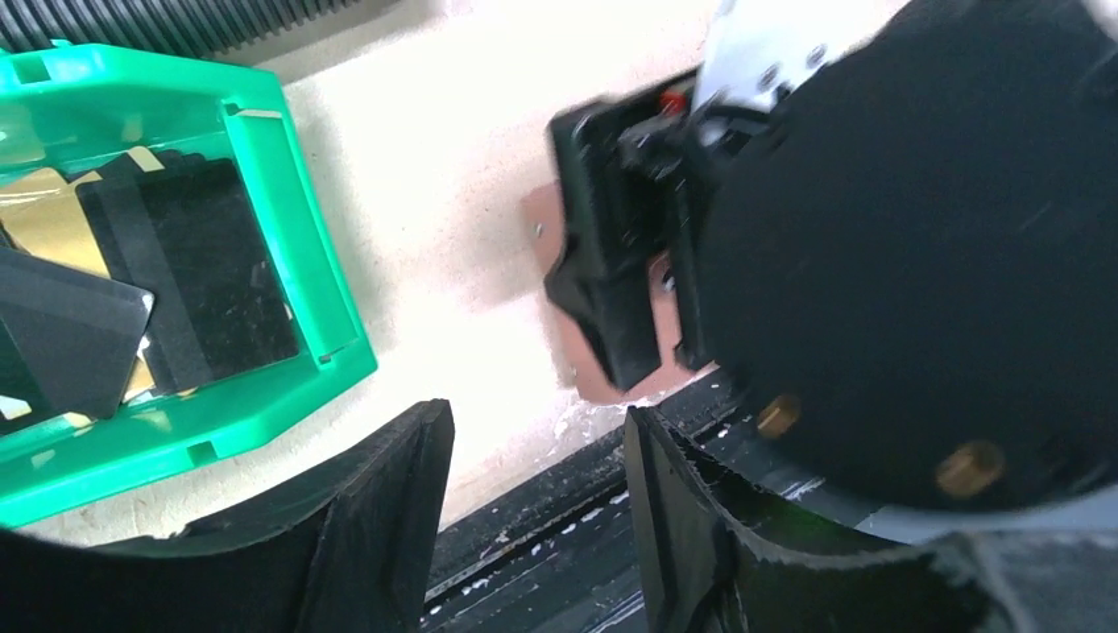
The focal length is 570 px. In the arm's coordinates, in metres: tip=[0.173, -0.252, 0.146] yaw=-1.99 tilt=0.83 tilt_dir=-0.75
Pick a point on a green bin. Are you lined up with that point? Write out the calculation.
Green bin: pixel (95, 99)
Spot straight below the gripper: (453, 352)
Gap right in the image: about -0.114 m
Gap up in the image: about 0.087 m
Image right, in the arm's axes = (cos(yaw), sin(yaw)) = (cos(-1.99), sin(-1.99)) = (-0.407, -0.913)
Image up, in the arm's axes = (-sin(yaw), cos(yaw)) = (0.913, -0.407)
Move = gap right * image right + gap up * image up = -0.114 * (-0.407, -0.913) + 0.087 * (0.913, -0.407) = (0.126, 0.069) m
Goal = tip + move = (0.173, -0.252) + (0.126, 0.069) = (0.299, -0.183) m
Length of the move = sqrt(0.126^2 + 0.069^2) = 0.144 m
Lined up (within 0.02 m)? 0.144 >= 0.02, so no
